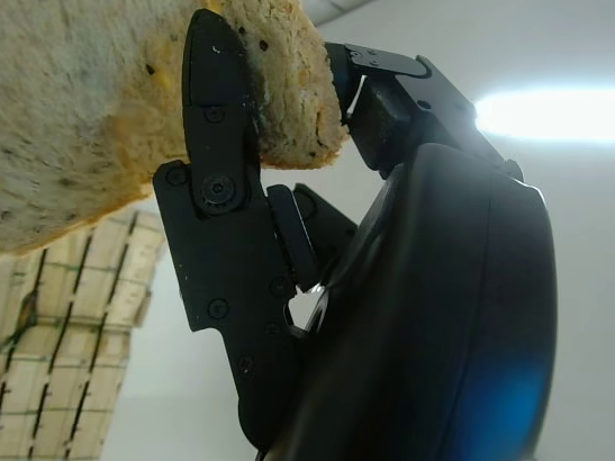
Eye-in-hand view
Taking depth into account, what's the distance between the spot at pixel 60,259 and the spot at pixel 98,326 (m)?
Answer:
around 0.75 m
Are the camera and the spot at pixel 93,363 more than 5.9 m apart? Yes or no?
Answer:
no
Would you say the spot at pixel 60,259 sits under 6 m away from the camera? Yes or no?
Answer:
yes
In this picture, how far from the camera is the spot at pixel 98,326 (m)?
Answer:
around 3.26 m
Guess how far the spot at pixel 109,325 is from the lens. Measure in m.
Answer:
around 3.28 m
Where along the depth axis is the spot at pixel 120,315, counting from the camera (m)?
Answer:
around 3.29 m
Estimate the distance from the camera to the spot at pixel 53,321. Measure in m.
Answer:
around 3.10 m
